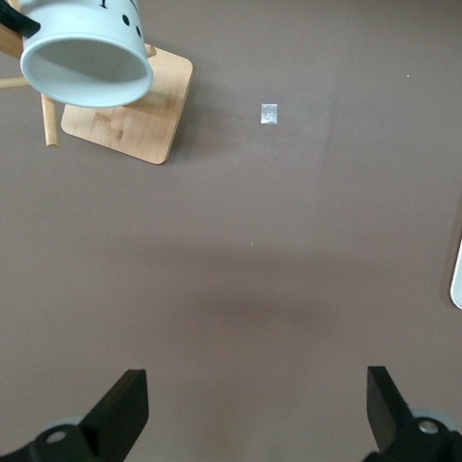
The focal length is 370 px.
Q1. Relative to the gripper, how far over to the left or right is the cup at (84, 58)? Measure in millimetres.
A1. 152 mm left, approximately.

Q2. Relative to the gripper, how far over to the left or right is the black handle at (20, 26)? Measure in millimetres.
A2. 170 mm left, approximately.

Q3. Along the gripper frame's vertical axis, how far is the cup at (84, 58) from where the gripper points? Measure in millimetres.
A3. It's 193 mm up.

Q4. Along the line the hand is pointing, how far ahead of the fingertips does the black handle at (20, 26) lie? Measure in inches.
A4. 4.2 in more.

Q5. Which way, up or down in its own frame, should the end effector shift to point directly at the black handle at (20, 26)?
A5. It's up.

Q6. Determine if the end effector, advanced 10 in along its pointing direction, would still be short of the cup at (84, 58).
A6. no

